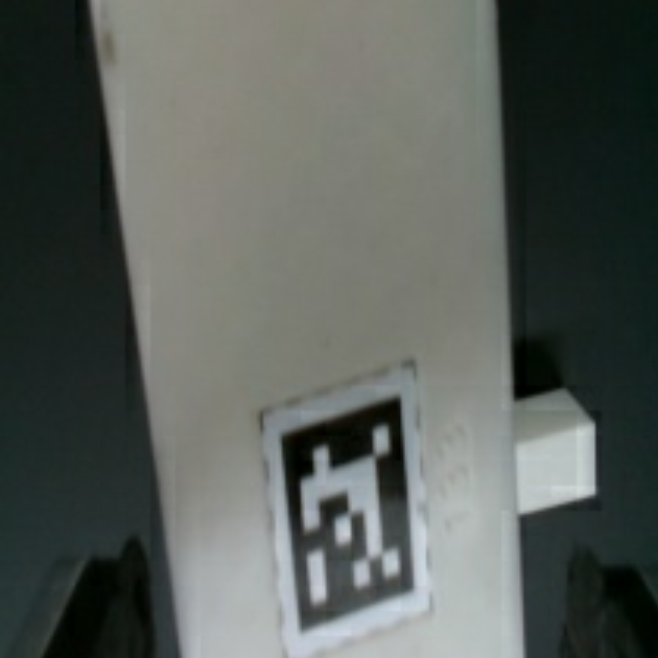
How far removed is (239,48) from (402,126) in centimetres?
2.5

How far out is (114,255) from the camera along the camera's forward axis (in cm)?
24.4

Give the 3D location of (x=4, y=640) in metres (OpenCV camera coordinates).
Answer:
(-0.176, 0.095, 0.269)

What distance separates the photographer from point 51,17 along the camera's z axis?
228mm

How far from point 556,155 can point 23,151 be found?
0.256 metres

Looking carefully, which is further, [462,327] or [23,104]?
[23,104]

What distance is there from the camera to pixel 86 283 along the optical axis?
0.246 meters

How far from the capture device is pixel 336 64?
0.072 meters

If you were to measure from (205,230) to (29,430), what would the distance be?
9.05 inches

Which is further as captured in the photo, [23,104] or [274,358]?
[23,104]

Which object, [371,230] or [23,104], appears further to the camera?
[23,104]

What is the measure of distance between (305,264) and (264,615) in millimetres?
33

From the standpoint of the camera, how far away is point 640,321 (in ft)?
0.834

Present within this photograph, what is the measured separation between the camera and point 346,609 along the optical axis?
82mm

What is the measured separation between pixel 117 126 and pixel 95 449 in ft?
0.703

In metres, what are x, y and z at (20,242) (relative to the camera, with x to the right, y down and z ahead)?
(-0.150, -0.024, 0.242)

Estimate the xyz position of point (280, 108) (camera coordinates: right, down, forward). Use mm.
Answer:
(-7, -18, 72)

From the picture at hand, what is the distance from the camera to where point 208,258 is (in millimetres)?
74

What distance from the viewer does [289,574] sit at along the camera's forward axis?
0.081m

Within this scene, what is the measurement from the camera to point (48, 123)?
235 millimetres

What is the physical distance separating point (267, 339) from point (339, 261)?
0.013 meters
